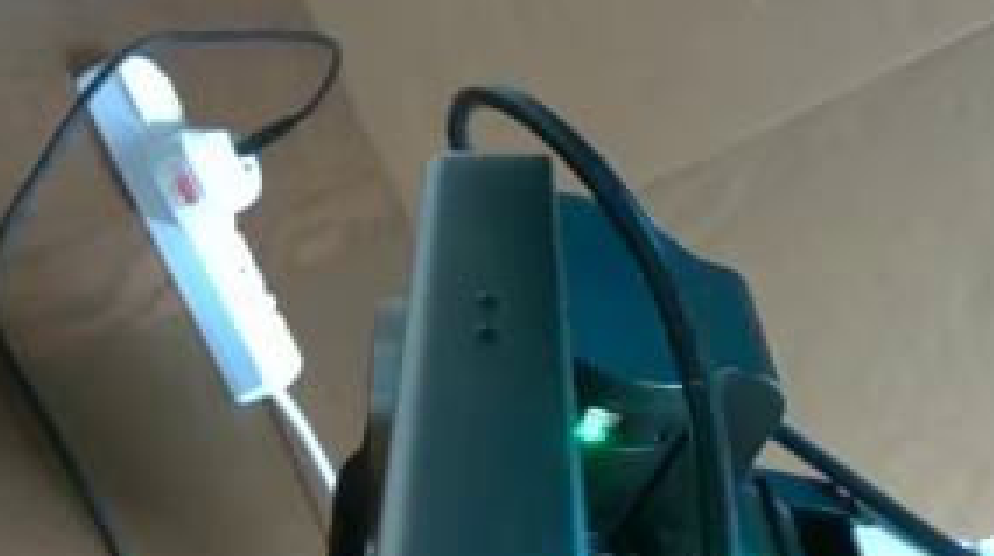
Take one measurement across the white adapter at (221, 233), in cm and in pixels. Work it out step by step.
True size ≈ 20.3 cm
Endpoints: (133, 62), (295, 375)
Size in pixels = √((295 - 133)² + (375 - 62)²) = 352 px
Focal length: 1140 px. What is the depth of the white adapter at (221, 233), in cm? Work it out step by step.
Distance from the camera = focal length · true size / size in pixels = 1140 · 20.3 / 352 = 65.7 cm
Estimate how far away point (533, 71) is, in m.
1.029
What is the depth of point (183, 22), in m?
0.805
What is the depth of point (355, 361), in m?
0.840
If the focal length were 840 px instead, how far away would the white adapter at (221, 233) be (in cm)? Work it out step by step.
Distance from the camera = focal length · true size / size in pixels = 840 · 20.3 / 352 = 48.4 cm
